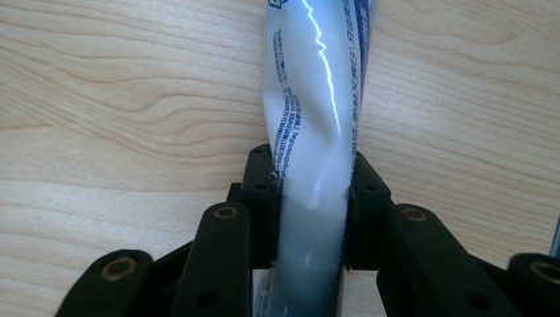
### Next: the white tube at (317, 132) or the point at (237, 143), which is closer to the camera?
the white tube at (317, 132)

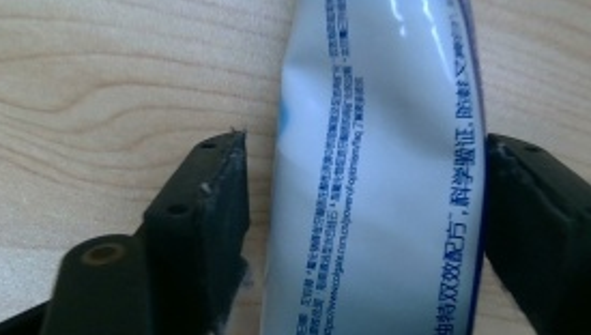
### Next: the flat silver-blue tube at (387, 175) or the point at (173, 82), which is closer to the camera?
the flat silver-blue tube at (387, 175)

